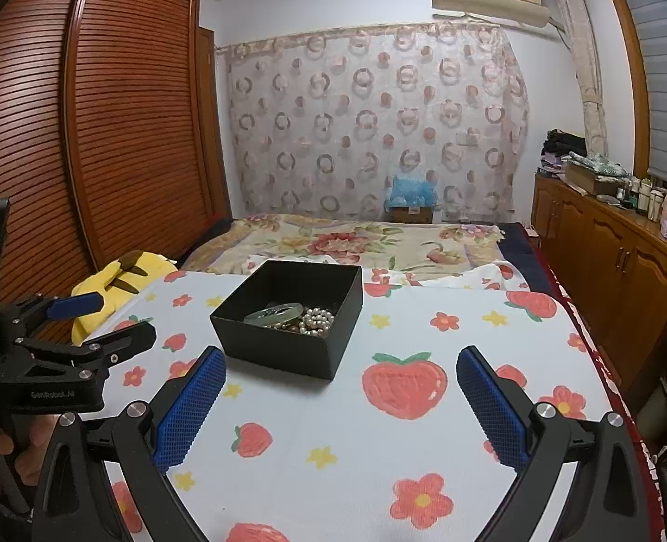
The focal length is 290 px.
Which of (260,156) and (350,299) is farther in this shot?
(260,156)

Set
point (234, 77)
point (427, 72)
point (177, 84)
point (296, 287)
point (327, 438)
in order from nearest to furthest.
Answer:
point (327, 438) < point (296, 287) < point (177, 84) < point (427, 72) < point (234, 77)

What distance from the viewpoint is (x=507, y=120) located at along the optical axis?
1.542 m

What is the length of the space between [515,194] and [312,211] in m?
1.628

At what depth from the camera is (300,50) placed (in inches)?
65.83

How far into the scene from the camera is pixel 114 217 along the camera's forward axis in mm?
785

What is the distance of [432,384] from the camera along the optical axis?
0.776 feet

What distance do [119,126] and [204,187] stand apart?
595mm

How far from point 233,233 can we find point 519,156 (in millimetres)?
2012

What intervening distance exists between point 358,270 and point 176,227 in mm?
1100

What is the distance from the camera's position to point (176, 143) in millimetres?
1053

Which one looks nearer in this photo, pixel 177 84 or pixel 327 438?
pixel 327 438

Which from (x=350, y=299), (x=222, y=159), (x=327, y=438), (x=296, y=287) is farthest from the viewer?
(x=222, y=159)

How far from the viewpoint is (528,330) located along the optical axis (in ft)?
0.897

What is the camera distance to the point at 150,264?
70.1cm

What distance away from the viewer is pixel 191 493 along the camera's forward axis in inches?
5.93

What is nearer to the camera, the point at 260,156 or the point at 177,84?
the point at 177,84

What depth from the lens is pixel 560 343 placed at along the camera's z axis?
0.798ft

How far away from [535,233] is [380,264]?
1563 mm

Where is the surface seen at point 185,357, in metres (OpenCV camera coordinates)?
(-0.175, 0.102, 0.294)

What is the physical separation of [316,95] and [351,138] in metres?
0.435

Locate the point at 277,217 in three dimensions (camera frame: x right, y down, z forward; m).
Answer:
(-0.303, -0.292, 1.511)

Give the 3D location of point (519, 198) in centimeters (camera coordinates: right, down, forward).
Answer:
(142.7, -55.5, 180.4)
